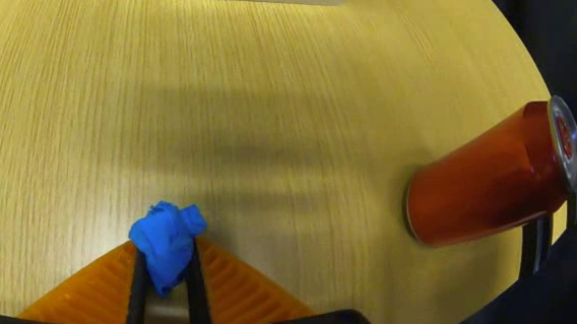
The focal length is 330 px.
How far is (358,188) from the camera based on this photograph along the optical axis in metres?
0.18

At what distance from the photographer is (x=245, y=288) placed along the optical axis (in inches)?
4.16

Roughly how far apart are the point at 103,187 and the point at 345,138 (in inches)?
5.31

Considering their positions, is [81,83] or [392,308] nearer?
[81,83]

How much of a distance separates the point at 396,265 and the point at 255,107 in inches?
5.25

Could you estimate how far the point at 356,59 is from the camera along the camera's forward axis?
219 millimetres

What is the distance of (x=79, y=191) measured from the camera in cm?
12.7

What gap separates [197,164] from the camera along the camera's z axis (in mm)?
153

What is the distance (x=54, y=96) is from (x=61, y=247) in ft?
0.30

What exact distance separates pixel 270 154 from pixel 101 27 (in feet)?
0.45

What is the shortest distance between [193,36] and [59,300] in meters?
0.18

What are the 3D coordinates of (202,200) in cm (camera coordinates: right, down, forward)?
(-3.9, 2.1, 14.8)

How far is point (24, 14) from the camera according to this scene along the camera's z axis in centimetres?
14.0

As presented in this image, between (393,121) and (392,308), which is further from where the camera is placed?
(393,121)

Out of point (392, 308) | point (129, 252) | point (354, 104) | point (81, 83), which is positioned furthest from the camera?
point (354, 104)

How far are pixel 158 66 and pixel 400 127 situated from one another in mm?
160

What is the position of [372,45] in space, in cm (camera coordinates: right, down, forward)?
(7.1, -9.6, 23.2)

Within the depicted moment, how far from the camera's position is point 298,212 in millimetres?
164

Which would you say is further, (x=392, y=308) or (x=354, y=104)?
(x=354, y=104)

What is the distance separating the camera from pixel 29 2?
14.4 cm

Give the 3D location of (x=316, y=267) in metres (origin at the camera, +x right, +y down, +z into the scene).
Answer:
(0.018, 0.060, 0.158)

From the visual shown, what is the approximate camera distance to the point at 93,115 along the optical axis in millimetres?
140

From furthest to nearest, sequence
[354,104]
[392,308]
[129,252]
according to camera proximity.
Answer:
[354,104]
[392,308]
[129,252]
